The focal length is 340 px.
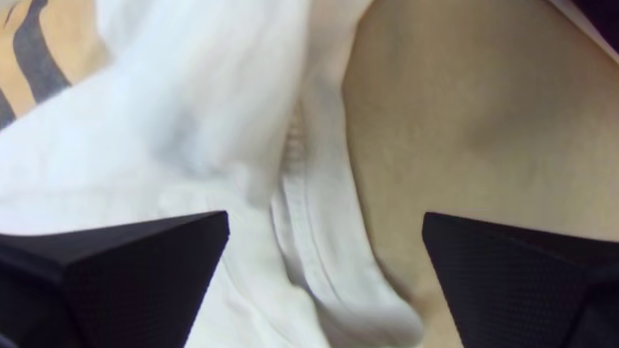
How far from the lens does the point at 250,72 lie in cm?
11.5

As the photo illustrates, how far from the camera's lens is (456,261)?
91 millimetres

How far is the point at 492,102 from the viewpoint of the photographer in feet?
0.470

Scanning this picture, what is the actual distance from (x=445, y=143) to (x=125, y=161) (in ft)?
0.475

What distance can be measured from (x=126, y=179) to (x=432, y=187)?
143mm

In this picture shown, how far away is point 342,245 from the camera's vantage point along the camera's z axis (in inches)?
6.20

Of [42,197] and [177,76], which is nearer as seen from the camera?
[177,76]

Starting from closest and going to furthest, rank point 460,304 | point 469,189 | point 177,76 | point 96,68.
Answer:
point 460,304
point 177,76
point 96,68
point 469,189

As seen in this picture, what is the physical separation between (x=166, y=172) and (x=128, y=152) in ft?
0.064

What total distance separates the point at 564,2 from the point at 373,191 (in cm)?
13.6

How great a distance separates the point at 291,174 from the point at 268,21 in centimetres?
6.8

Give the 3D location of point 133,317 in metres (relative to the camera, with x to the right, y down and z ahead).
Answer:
(-0.038, 0.032, 0.062)

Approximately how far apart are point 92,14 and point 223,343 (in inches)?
7.24

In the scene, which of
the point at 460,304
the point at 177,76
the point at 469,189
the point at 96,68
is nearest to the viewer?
the point at 460,304

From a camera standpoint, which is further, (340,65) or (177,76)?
(340,65)

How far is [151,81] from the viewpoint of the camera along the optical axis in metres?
0.112

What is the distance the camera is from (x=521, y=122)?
0.478 feet

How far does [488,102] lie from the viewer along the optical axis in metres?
0.143

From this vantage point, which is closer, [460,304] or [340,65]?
[460,304]

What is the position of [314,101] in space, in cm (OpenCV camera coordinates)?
(0.2, -3.0, 14.2)

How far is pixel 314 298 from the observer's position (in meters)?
0.165

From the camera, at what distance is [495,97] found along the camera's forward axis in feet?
0.468

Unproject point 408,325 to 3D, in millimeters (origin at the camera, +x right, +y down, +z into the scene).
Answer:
(53, 86, 171)
